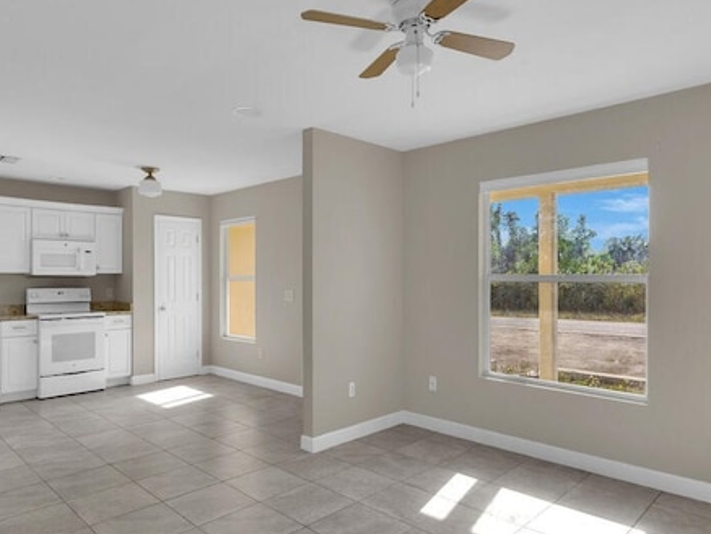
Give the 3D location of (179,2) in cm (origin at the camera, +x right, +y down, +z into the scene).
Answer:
(-77, -115, 216)

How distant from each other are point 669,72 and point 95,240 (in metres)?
6.14

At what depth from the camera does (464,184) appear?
14.2ft

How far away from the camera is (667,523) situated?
2.82 metres

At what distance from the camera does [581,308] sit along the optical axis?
3.80 m

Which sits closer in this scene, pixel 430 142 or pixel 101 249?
pixel 430 142

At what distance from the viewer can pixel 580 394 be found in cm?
365

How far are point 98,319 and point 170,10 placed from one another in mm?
4694

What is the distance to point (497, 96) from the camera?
3344 mm

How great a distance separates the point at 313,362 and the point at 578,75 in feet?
8.77

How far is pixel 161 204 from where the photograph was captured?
260 inches

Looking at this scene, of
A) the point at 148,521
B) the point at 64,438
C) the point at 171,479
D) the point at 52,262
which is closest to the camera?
the point at 148,521

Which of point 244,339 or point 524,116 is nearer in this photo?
point 524,116

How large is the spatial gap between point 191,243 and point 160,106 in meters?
3.63

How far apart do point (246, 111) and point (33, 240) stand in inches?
149

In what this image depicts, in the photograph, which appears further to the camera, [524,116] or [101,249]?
[101,249]

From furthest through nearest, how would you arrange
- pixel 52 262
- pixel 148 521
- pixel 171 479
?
1. pixel 52 262
2. pixel 171 479
3. pixel 148 521

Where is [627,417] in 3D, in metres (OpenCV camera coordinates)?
(1.84, 1.03, 3.43)

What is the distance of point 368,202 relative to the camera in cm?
443

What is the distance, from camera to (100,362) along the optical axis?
5.86 m

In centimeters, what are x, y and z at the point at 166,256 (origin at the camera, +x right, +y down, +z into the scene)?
(-257, -14, 661)

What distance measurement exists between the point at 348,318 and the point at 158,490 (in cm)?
193

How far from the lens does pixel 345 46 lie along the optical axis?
2.59m
